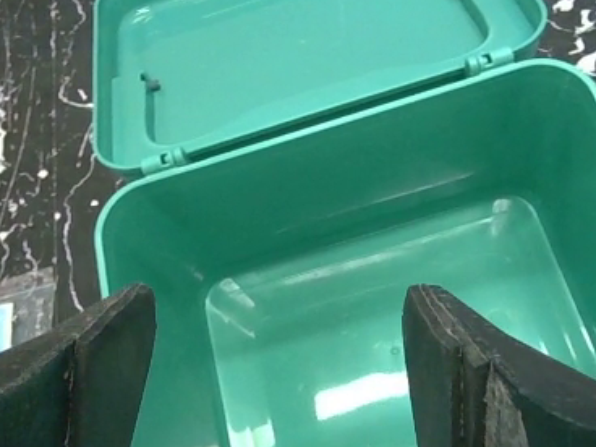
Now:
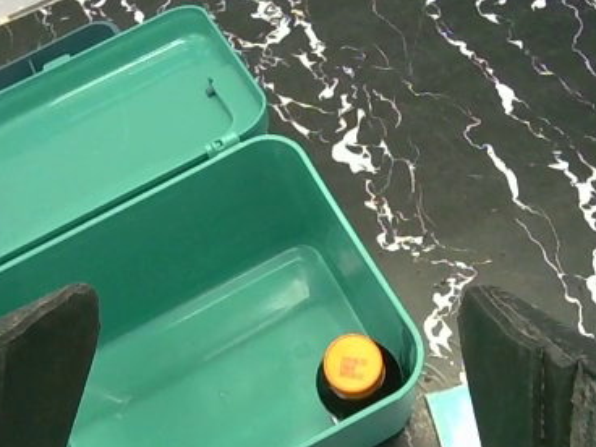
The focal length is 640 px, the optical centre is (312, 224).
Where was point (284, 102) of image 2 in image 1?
hidden
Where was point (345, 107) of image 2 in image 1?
[585, 26]
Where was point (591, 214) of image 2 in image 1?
out of view
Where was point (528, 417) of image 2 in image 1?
on the gripper
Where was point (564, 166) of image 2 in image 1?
out of view
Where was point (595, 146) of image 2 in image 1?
out of view
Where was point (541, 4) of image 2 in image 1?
out of view
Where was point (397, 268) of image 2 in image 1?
out of view
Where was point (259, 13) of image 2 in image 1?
out of view
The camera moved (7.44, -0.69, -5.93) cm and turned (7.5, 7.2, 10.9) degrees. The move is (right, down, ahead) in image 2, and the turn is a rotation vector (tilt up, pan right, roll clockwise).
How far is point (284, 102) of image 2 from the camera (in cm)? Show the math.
In image 1: hidden, so can't triangulate
Depth by eye: about 50.8 cm
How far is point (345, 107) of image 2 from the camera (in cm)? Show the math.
In image 1: (585, 26)
Lens distortion: small
Without the rotation = (585, 26) rotated by (-7.5, -7.2, -10.9) degrees = (456, 84)
Parallax in x = 456 - 345 = 111 px
Pixels from centre = 456 - 312 = 144 px
Depth = (focal length * move right - pixels from centre * move ahead) / parallax = (640 * 7.44 - 144 * (-5.93)) / 111 = (4761.6 - (-853.92)) / 111 = 5615.52 / 111 = 50.6 cm
